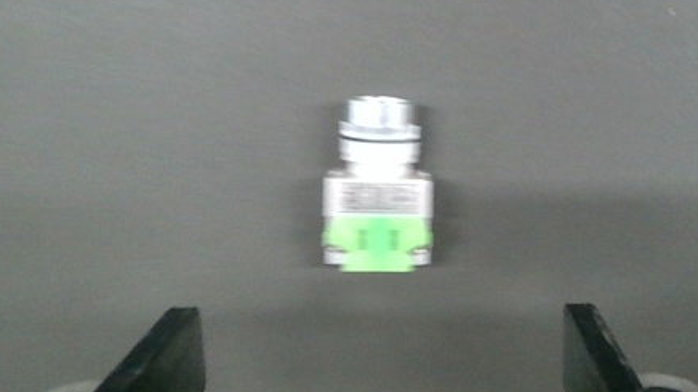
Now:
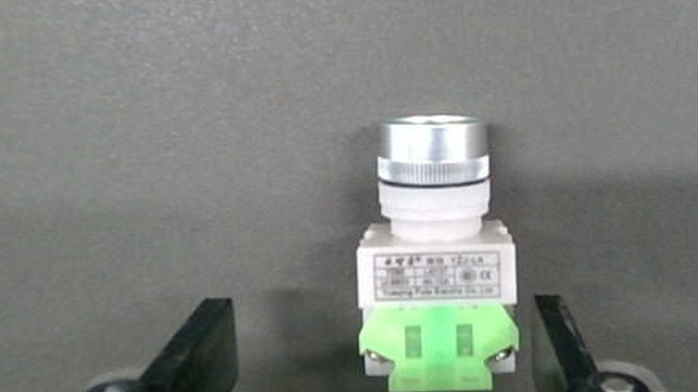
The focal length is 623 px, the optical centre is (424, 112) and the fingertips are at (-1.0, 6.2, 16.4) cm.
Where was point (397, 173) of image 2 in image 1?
[355, 132]
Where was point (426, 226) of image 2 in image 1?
[373, 167]
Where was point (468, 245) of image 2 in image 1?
[400, 180]
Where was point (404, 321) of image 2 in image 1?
[356, 226]
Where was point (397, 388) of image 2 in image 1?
[350, 268]
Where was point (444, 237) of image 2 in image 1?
[384, 174]
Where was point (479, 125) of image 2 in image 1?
[413, 106]
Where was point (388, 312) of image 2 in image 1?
[346, 220]
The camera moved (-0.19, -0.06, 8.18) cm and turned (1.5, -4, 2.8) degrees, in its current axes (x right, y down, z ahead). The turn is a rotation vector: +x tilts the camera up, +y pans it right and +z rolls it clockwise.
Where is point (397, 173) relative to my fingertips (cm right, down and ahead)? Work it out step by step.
In image 1: (355, 132)
Lens distortion: small
Corrected for the turn = (355, 132) rotated by (-1.5, 4, -2.8) degrees = (400, 150)
Disparity in y = 150 − 173 = -23 px
Pixels from centre = 150 − 112 = 38 px
Depth = (focal length × move down − pixels from centre × move ahead) ÷ disparity = (623 × (-0.06) − 38 × 8.18) ÷ (-23) = (-37.38 − 310.84) ÷ (-23) = -348.22 ÷ (-23) = 15.1 cm
Right of the camera = (x − centre x) × depth ÷ focal length = (397 − 424) × 15.1 ÷ 623 = -0.7 cm
Down from the camera = (y − centre y) × depth ÷ focal length = (173 − 112) × 15.1 ÷ 623 = 1.5 cm
From the fingertips = (right, down, depth) − fingertips = (-0.7, 1.5, 15.1) − (-1.0, 6.2, 16.4) = (0.3, -4.7, -1.3) cm
Between the fingers? no
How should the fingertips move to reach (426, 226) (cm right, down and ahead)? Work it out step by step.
In image 1: (373, 167)
Lens distortion: small
Corrected for the turn = (373, 167) rotated by (-1.5, 4, -2.8) degrees = (420, 185)
Disparity in y = 185 − 226 = -41 px
Pixels from centre = 185 − 112 = 73 px
Depth = (focal length × move down − pixels from centre × move ahead) ÷ disparity = (623 × (-0.06) − 73 × 8.18) ÷ (-41) = (-37.38 − 597.14) ÷ (-41) = -634.52 ÷ (-41) = 15.5 cm
Right of the camera = (x − centre x) × depth ÷ focal length = (426 − 424) × 15.5 ÷ 623 = 0.0 cm
Down from the camera = (y − centre y) × depth ÷ focal length = (226 − 112) × 15.5 ÷ 623 = 2.8 cm
From the fingertips = (right, down, depth) − fingertips = (0.0, 2.8, 15.5) − (-1.0, 6.2, 16.4) = (1.0, -3.4, -0.9) cm
Between the fingers? no
